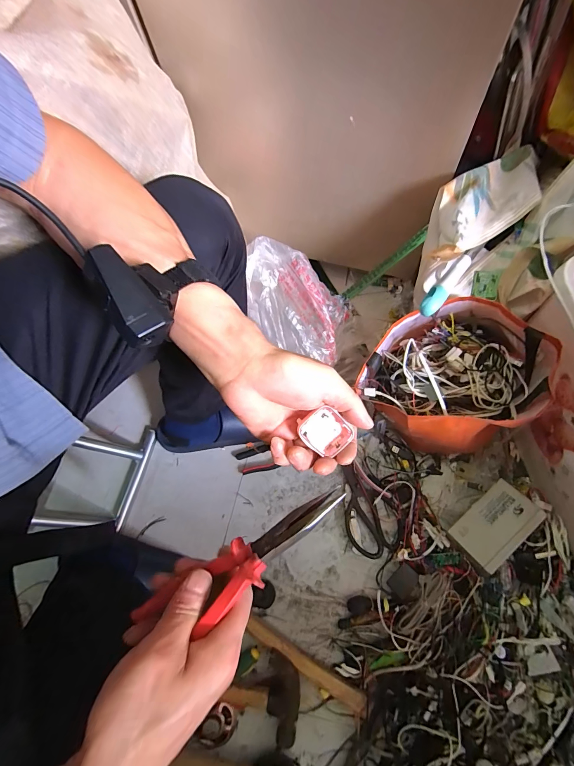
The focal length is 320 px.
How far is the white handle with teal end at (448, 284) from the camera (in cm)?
48.6
